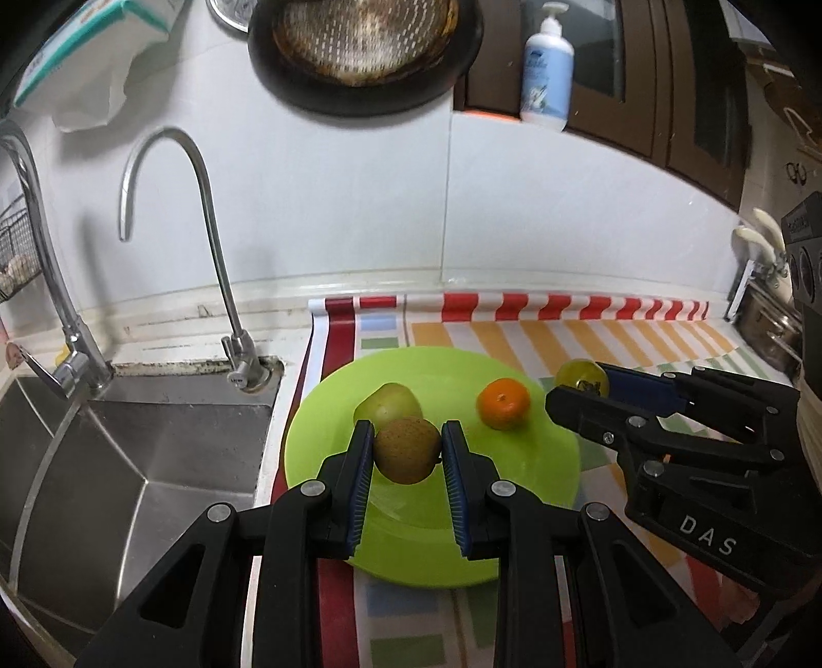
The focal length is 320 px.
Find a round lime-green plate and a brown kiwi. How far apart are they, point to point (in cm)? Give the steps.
Round lime-green plate: at (406, 546), depth ≈ 16.2 cm
Brown kiwi: at (409, 444), depth ≈ 10.6 cm
Difference across the image ≈ 8.5 cm
Depth difference = 16.2 - 10.6 = 5.6 cm
Total distance = √(difference across the image² + depth difference²) = √(8.5² + 5.6²) = 10.2 cm
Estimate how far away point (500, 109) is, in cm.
30.5
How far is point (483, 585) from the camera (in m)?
0.15
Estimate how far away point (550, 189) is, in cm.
31.5
